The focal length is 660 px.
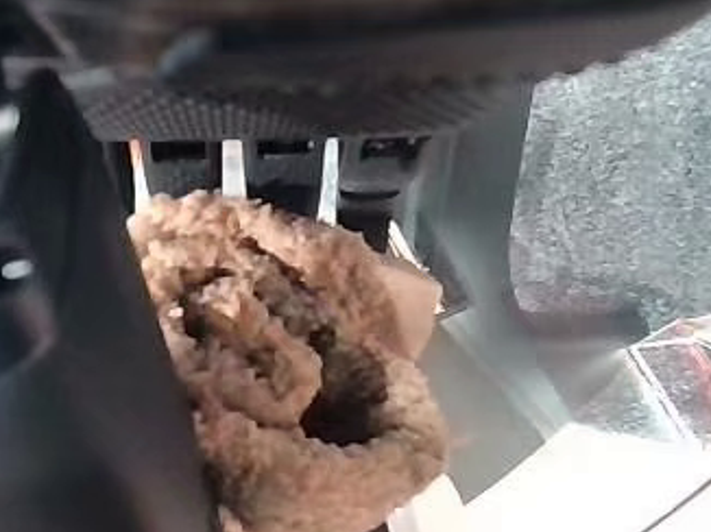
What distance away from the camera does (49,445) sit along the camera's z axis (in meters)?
0.068

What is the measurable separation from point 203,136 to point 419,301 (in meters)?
0.080

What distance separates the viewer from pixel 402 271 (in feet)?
0.484

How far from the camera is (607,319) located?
76.5 centimetres

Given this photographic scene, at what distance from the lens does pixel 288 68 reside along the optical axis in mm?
66

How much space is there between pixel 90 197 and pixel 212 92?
0.018 m

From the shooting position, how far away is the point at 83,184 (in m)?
0.069

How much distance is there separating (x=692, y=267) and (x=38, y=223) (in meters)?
0.719

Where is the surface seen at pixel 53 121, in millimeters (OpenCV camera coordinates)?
(-31, -15, 64)

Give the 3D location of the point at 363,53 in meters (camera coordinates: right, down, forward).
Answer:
(0.000, -0.020, 0.065)

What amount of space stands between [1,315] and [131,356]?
0.020 meters

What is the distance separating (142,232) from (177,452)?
53mm

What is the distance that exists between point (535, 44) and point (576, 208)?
2.387 ft

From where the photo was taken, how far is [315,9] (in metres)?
0.059

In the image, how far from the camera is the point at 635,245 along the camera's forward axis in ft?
2.390

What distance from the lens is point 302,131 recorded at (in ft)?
0.281

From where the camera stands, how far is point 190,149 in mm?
118

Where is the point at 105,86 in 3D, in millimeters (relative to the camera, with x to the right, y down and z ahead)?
(-26, -19, 67)
